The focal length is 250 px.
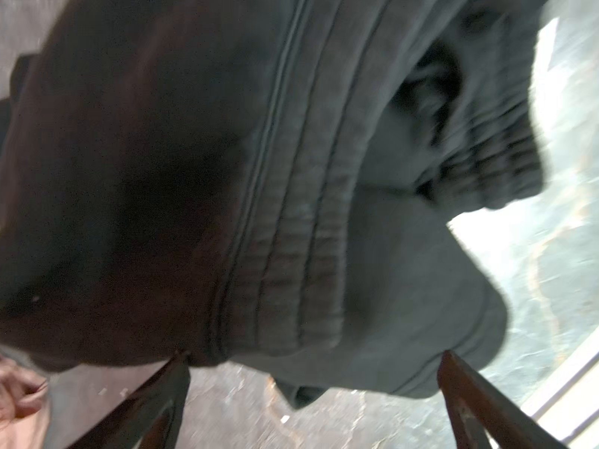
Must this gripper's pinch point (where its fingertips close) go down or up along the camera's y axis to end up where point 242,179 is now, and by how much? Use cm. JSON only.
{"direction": "up", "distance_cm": 6.6}

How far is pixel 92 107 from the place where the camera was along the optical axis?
105 mm

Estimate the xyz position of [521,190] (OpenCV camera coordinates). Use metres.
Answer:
(0.111, -0.016, 0.119)

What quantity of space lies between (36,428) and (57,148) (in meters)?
0.384

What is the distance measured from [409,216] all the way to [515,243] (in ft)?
0.294

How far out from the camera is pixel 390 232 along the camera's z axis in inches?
5.20

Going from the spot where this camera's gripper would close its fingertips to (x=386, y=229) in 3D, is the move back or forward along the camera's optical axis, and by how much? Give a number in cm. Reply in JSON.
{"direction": "forward", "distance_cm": 3.8}

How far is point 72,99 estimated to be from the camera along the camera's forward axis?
0.105m

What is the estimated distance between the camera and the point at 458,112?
118 mm

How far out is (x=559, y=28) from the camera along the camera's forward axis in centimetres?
12.6

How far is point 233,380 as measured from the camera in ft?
0.815

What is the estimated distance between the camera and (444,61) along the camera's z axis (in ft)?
0.370

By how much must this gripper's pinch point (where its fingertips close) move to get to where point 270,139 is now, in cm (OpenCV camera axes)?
(-1.6, -8.0, 0.1)

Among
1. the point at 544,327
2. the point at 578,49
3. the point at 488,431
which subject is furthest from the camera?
the point at 544,327

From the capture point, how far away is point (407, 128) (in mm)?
127

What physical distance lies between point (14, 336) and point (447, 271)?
0.203m

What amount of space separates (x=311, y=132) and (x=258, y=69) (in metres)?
0.028

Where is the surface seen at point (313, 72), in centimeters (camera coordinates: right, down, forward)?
(0.5, -5.1, 9.0)

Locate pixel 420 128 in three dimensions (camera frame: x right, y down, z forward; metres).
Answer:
(0.063, -0.046, 0.127)

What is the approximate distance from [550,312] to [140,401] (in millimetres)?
236

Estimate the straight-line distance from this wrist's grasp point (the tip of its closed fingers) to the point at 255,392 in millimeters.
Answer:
187

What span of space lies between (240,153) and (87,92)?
66 mm

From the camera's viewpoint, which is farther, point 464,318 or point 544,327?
point 544,327

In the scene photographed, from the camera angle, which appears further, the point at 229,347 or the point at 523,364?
the point at 523,364

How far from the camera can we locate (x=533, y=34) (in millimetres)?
104

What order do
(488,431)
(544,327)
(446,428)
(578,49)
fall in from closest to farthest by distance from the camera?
(488,431) < (578,49) < (544,327) < (446,428)

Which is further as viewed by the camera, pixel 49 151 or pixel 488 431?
pixel 49 151
